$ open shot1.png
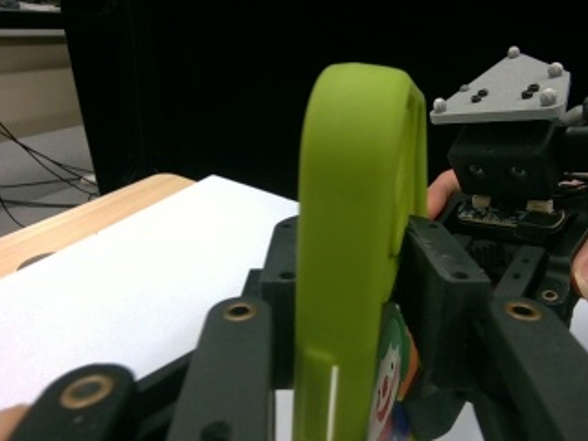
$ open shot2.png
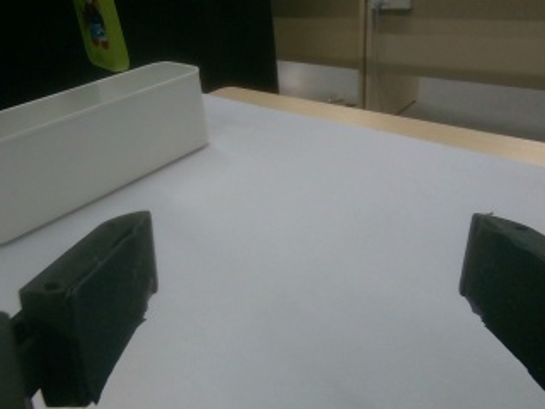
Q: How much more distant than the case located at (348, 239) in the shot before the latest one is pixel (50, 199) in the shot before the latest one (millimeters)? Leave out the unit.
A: 1704
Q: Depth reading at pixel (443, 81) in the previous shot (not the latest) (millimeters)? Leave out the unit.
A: 902
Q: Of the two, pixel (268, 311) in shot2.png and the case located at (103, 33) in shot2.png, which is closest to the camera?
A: pixel (268, 311) in shot2.png
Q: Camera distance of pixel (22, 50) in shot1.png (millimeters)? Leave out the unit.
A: 1422
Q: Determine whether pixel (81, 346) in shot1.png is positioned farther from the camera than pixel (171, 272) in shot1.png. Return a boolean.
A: False
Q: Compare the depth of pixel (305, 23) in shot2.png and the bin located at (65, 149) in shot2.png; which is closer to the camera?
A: bin located at (65, 149) in shot2.png
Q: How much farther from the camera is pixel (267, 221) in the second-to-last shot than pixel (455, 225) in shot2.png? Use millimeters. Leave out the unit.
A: 194
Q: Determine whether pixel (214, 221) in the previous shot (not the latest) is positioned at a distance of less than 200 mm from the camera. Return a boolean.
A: False
